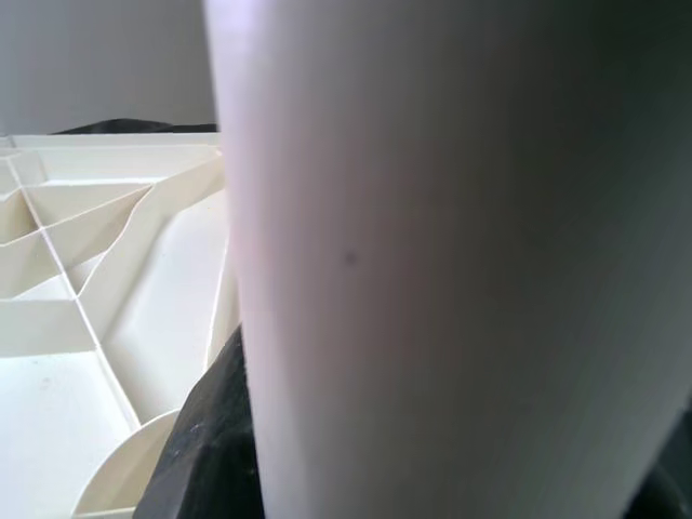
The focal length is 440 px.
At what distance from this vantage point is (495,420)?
5.4cm

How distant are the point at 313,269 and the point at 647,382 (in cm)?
4.6

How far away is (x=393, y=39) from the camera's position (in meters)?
0.042

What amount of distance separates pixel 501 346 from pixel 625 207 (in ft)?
0.065

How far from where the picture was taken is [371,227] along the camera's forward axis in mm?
48

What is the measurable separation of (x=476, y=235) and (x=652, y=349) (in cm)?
2.9

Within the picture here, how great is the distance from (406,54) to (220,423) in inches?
2.14

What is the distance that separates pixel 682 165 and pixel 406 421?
4.2cm

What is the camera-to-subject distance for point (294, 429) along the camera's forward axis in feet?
0.195

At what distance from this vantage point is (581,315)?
0.163 feet

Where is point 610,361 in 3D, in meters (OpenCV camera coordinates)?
(0.033, 0.013, 0.053)

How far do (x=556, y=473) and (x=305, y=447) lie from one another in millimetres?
34

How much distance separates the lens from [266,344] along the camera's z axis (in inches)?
2.40

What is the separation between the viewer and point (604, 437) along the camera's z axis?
0.189 ft

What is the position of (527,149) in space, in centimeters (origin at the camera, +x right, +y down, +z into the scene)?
(1.8, -1.0, 4.3)

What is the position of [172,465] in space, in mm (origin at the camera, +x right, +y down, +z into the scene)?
(-24, 29, 60)

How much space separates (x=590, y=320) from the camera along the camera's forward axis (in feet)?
0.165

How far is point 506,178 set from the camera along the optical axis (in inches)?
1.71
